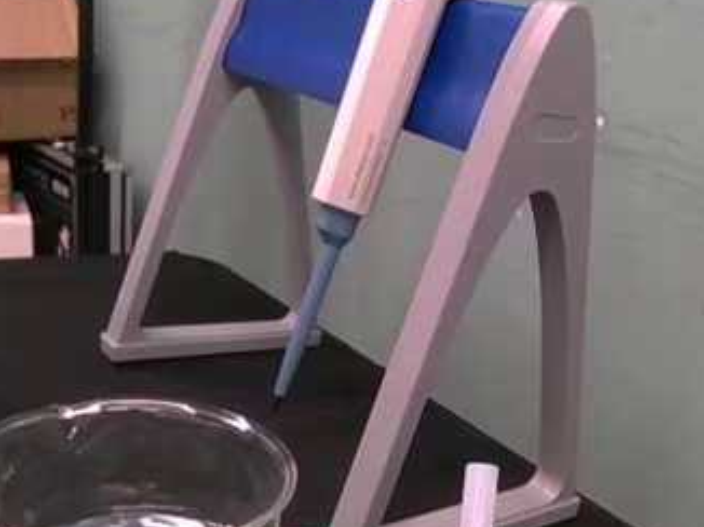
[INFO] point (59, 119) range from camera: 189 centimeters
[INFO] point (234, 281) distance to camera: 82 centimeters
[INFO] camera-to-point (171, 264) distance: 85 centimeters
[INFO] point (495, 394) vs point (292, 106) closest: point (292, 106)
